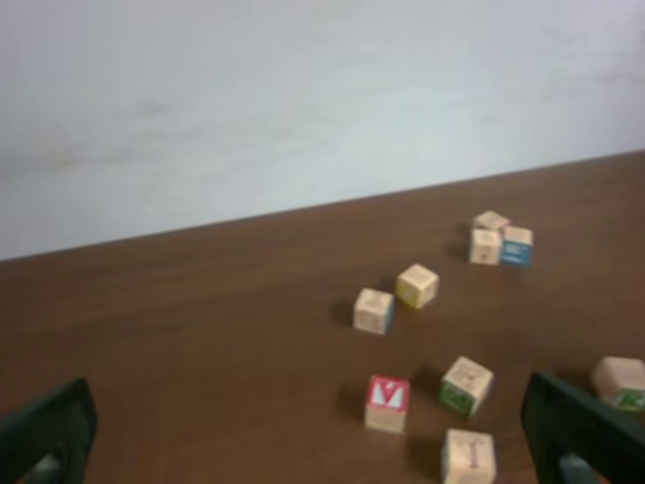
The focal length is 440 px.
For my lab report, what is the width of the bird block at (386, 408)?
Probably around 3 centimetres.
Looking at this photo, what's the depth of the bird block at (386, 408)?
Looks like 34 centimetres.
